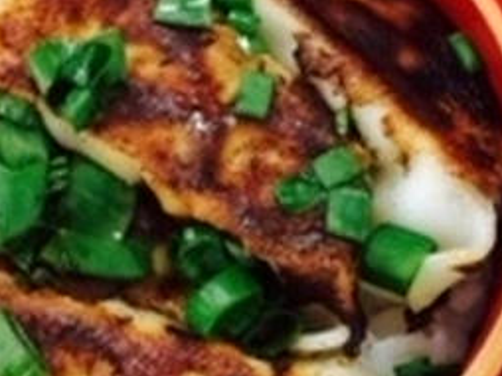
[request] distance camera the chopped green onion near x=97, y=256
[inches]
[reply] about 19.9 in
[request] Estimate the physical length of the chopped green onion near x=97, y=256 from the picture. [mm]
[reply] about 18 mm
